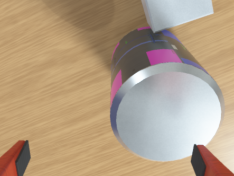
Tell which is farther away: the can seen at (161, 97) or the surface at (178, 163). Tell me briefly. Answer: The surface at (178, 163), by depth.
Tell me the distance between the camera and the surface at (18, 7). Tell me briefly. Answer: Depth: 239 mm.
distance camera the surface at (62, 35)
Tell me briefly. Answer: I'd say 251 mm.
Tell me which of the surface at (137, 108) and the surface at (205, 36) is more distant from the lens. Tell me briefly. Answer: That's the surface at (205, 36).
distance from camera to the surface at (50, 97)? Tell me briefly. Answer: That's 280 mm.
